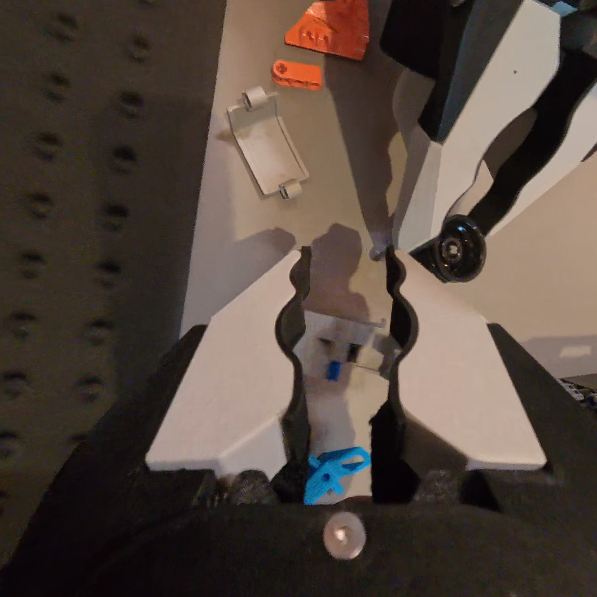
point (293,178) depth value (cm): 17.4
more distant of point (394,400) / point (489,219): point (489,219)
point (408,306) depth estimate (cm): 9.7
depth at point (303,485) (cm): 18.2
